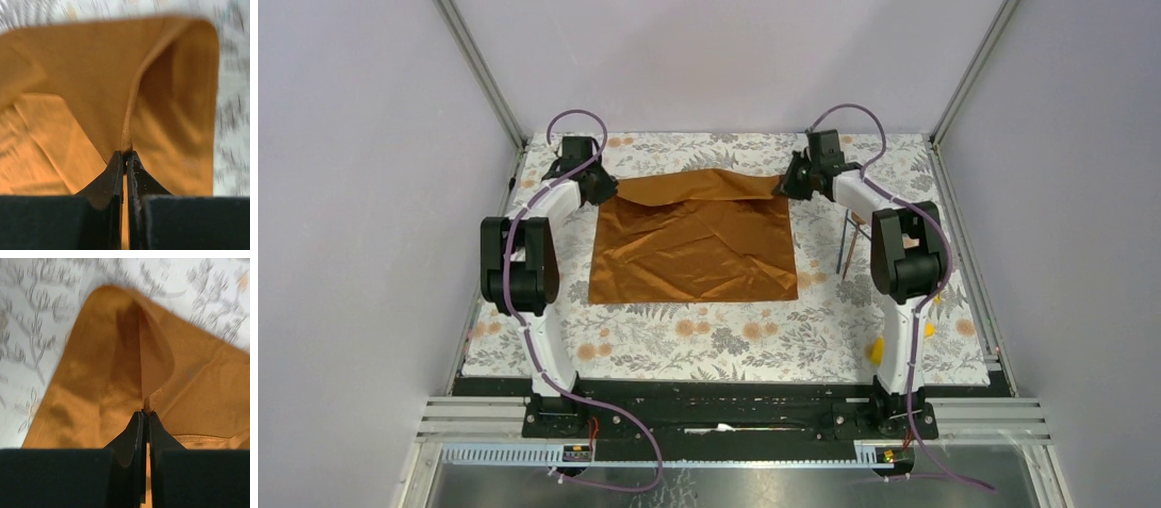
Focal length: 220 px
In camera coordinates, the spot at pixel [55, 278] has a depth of 17.8 cm.
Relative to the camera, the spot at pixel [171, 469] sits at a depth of 3.2 cm.
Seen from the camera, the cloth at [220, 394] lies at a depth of 24.3 cm.
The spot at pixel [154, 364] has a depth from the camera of 20.8 cm.
